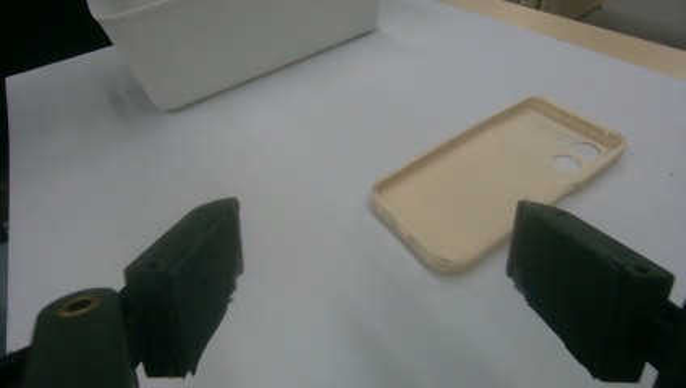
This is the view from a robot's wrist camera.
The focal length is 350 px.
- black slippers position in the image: Not in this picture
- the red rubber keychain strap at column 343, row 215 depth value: No red rubber keychain strap visible
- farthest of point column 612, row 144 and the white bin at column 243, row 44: The white bin at column 243, row 44
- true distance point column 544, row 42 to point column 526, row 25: 92 mm
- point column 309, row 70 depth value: 362 mm
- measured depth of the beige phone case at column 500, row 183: 234 mm
